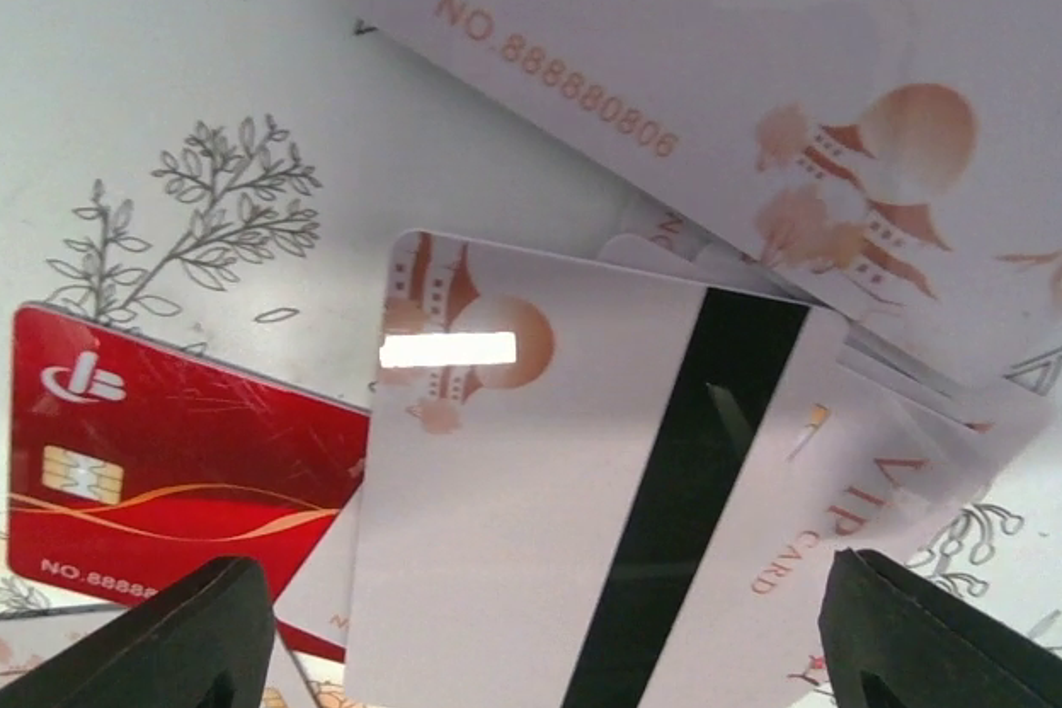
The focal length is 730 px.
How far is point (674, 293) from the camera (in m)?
0.087
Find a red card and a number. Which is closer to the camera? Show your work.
Red card: pixel (181, 448), depth ~ 10.3 cm
Number: pixel (589, 96), depth ~ 7.5 cm
Comparison: 7.5 < 10.3
Closer: number
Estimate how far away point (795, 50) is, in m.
0.072
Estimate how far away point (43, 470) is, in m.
0.106
